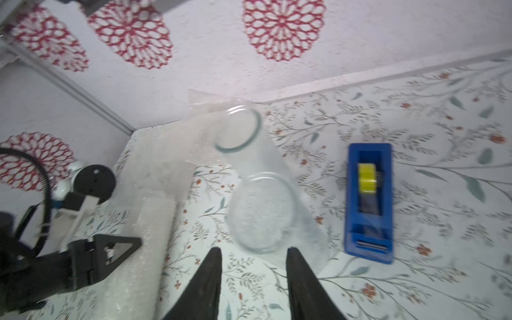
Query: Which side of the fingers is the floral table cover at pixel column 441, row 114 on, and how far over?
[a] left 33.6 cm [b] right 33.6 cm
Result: [b] right 33.6 cm
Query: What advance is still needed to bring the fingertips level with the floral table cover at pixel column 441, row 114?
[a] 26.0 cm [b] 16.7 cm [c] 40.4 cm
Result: [a] 26.0 cm
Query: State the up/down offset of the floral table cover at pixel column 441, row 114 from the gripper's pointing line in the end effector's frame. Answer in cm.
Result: up 0.9 cm
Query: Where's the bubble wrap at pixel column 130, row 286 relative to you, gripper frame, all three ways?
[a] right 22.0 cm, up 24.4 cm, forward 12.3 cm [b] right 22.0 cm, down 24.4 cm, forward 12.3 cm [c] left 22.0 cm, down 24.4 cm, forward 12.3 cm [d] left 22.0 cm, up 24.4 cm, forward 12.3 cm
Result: [c] left 22.0 cm, down 24.4 cm, forward 12.3 cm
